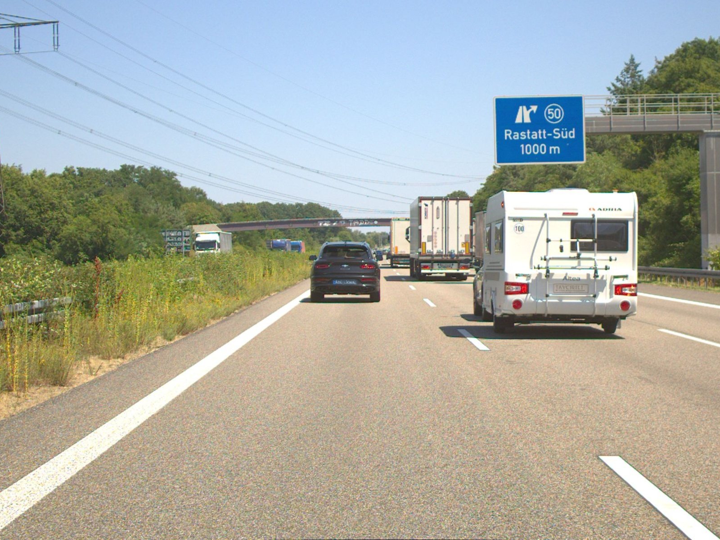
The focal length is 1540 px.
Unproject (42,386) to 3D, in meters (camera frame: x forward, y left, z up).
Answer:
(15.95, 3.27, -1.19)

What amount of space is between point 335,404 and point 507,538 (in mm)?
6878

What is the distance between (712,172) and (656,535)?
6522 centimetres

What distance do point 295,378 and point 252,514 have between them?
9.03 m

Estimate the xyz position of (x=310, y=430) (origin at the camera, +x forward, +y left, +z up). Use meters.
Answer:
(12.73, 0.41, -1.32)

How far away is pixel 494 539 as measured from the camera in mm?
8024

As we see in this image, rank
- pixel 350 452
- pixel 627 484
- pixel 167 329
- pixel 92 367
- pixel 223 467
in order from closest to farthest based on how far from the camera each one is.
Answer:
pixel 627 484 < pixel 223 467 < pixel 350 452 < pixel 92 367 < pixel 167 329

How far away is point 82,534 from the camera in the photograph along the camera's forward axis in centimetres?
816

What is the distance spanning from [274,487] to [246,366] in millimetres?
9880

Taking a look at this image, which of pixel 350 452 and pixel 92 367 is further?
pixel 92 367

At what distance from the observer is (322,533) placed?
815 cm

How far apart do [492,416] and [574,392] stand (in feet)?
7.90

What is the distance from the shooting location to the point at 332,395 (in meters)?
15.7

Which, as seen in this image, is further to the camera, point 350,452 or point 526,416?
point 526,416

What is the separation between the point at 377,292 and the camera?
42.9m

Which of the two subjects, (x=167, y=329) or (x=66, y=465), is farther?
(x=167, y=329)

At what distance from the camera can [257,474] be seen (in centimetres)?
1025

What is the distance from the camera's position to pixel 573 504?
9161mm

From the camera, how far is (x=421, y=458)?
36.4 feet

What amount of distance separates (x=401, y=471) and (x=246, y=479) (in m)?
1.05

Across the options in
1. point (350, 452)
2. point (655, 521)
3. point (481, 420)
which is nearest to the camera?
point (655, 521)

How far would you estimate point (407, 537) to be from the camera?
8.10 m

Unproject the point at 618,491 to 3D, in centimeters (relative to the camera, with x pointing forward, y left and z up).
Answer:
(961, -161, -138)
